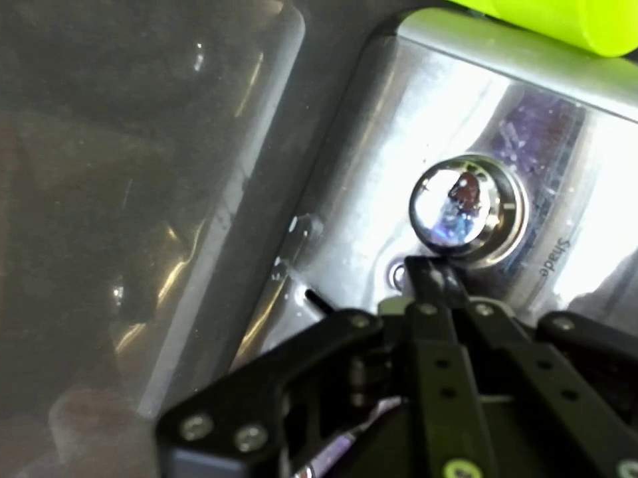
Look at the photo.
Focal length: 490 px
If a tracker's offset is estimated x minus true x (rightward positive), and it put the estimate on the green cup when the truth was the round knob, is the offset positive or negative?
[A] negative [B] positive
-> B
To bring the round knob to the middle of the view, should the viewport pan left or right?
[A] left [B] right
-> B
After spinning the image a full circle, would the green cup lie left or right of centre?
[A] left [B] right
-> B
